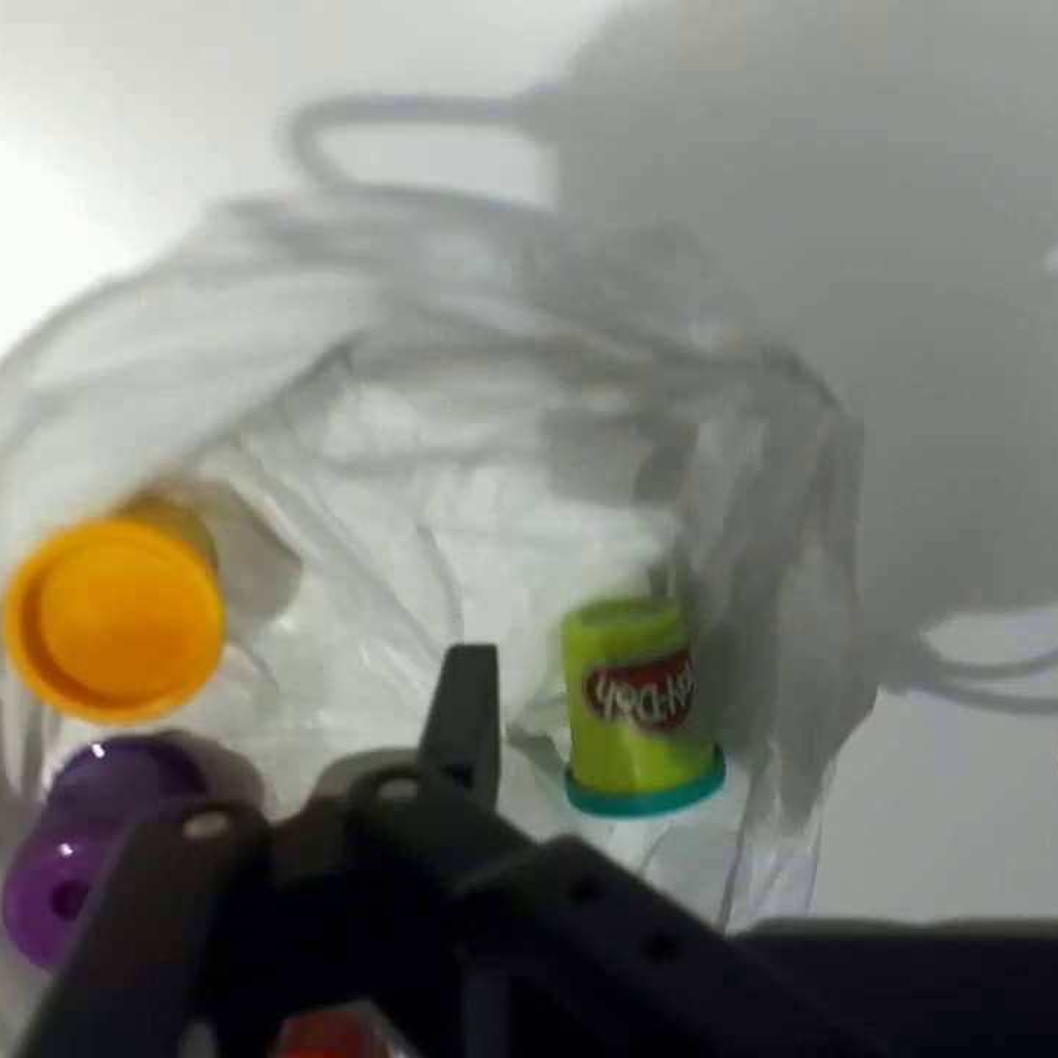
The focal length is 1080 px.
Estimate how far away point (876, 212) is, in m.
0.330
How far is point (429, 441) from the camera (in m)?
0.312
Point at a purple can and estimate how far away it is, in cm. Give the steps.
Pixel: (84, 826)
Opposite edges: (5, 932), (168, 741)
Span in pixels = √((168 - 5)² + (932 - 741)²) = 251 px
Real span ≈ 6.6 cm
Distance = focal length × real span / span in pixels = 1080 × 6.6 / 251 = 28.4 cm
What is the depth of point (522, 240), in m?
0.307
